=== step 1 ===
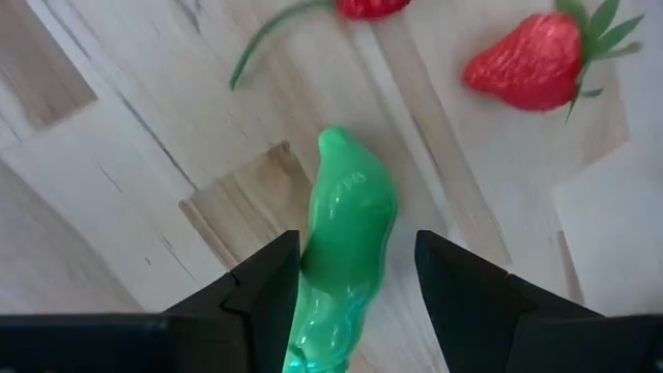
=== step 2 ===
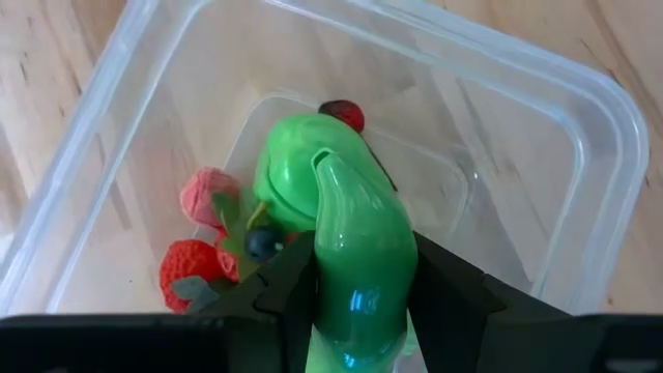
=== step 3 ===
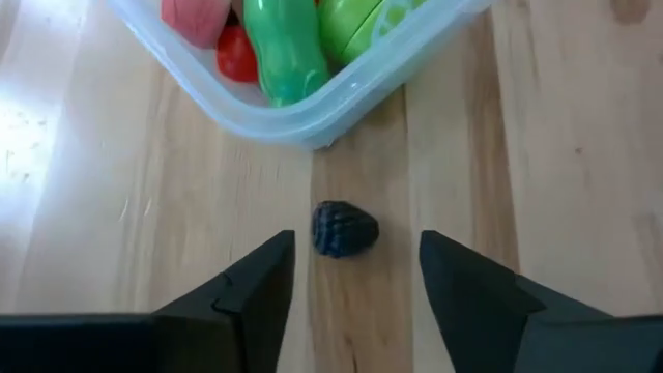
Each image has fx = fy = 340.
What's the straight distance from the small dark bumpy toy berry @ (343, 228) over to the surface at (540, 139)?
9.9 cm
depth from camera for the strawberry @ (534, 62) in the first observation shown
10.7 cm
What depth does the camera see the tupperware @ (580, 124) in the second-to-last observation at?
16.9 cm
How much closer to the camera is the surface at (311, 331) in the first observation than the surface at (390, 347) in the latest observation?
2.2 cm
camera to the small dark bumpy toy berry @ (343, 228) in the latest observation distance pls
12.8 cm
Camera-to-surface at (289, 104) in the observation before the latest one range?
17.3 cm
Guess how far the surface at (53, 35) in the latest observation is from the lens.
19.2 cm
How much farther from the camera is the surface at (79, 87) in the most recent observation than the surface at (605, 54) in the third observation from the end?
4.4 cm
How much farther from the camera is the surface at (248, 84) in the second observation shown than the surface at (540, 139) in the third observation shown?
2.5 cm
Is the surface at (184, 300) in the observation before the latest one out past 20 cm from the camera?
no
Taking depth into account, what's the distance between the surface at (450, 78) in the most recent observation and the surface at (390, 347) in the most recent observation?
12.4 cm
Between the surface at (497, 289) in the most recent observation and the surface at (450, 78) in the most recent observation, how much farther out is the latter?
9.4 cm
